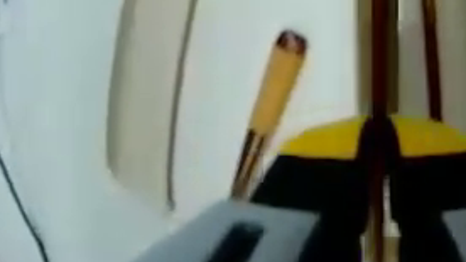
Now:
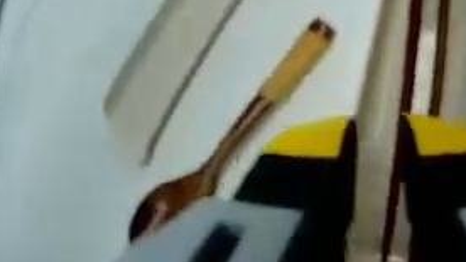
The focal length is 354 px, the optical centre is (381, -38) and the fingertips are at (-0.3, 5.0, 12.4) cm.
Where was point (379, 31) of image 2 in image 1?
[357, 25]
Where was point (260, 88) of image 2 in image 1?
[250, 120]
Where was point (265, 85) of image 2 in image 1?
[254, 116]
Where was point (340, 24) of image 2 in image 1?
[310, 29]
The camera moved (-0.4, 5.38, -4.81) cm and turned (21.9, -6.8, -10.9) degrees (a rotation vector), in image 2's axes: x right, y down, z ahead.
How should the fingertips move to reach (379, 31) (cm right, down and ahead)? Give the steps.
Same point in image 1: (357, 25)
Lens distortion: small
Without the rotation = (357, 25) rotated by (-21.9, 6.8, 10.9) degrees = (371, 179)
Parallax in y = 179 − 31 = 148 px
Pixels from centre = 179 − (-38) = 217 px
Depth = (focal length × move down − pixels from centre × move ahead) ÷ parallax = (354 × 5.38 − 217 × (-4.81)) ÷ 148 = (1904.52 − (-1043.77)) ÷ 148 = 2948.29 ÷ 148 = 19.9 cm
Right of the camera = (x − centre x) × depth ÷ focal length = (379 − 381) × 19.9 ÷ 354 = -0.1 cm
Down from the camera = (y − centre y) × depth ÷ focal length = (31 − (-38)) × 19.9 ÷ 354 = 3.9 cm
From the fingertips = (right, down, depth) − fingertips = (-0.1, 3.9, 19.9) − (-0.3, 5.0, 12.4) = (0.2, -1.1, 7.5) cm
Between the fingers? no
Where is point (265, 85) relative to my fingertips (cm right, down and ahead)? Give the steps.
Same point in image 1: (254, 116)
Lens distortion: large, but it mostly cancels out here
Without the rotation = (254, 116) rotated by (-21.9, 6.8, 10.9) degrees = (225, 273)
Parallax in y = 273 − 85 = 188 px
Pixels from centre = 273 − (-38) = 311 px
Depth = (focal length × move down − pixels from centre × move ahead) ÷ parallax = (354 × 5.38 − 311 × (-4.81)) ÷ 188 = (1904.52 − (-1495.91)) ÷ 188 = 3400.43 ÷ 188 = 18.1 cm
Right of the camera ≈ -6.4 cm
Down from the camera ≈ 6.8 cm
From the fingertips = (right, down, depth) − fingertips = (-6.4, 6.8, 18.1) − (-0.3, 5.0, 12.4) = (-6.1, 1.8, 5.7) cm
Between the fingers? no
